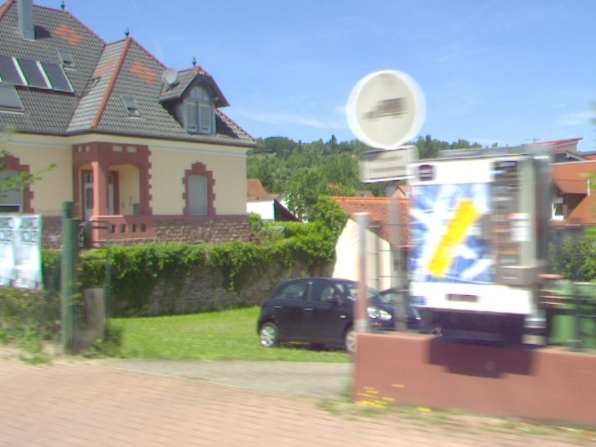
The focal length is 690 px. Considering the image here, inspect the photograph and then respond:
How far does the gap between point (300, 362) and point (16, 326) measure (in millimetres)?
3614

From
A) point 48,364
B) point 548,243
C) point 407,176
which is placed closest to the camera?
point 548,243

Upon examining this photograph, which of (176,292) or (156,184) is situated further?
(156,184)

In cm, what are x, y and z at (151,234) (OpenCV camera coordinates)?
(-686, 54, 3557)

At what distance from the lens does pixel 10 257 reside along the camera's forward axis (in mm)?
9404

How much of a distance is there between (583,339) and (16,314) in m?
7.53

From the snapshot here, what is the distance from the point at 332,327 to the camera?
1377 cm

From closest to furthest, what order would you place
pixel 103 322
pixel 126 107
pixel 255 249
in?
pixel 103 322, pixel 255 249, pixel 126 107

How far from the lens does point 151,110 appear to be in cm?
3637

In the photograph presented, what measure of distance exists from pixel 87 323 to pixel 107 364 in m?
0.74

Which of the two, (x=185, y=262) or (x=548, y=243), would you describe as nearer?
(x=548, y=243)

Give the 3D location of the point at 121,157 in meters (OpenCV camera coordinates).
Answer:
(-8.01, -2.97, 34.67)

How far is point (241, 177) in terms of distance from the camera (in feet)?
129

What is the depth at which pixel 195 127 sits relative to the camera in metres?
37.5

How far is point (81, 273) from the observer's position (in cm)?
847

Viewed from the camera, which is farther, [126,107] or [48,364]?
[126,107]

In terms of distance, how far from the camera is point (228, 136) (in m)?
38.6

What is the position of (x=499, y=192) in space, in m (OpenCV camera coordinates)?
(1.34, -0.20, 4.45)

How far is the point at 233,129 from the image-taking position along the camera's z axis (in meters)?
39.2

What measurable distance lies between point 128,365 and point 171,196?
2903 centimetres

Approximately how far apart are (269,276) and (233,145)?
8848 millimetres

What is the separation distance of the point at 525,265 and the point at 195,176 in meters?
34.1

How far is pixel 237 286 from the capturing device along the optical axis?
31690 mm
